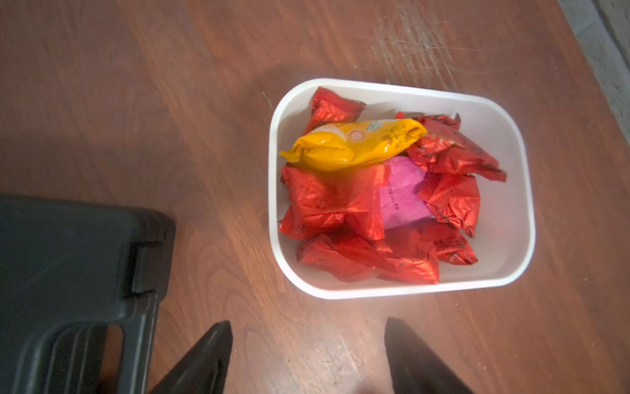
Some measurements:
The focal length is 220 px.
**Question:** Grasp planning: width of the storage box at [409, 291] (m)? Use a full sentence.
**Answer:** The real width of the storage box at [409, 291] is roughly 0.169 m.

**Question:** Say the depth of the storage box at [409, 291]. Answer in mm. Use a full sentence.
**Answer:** The estimated depth of the storage box at [409, 291] from the camera is 177 mm.

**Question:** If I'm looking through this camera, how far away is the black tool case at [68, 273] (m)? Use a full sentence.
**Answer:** The camera sees the black tool case at [68, 273] at a depth of 0.137 m.

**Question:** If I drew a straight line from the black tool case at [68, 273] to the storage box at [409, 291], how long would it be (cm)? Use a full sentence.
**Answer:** The segment joining the black tool case at [68, 273] and the storage box at [409, 291] has a length of 23.6 cm.

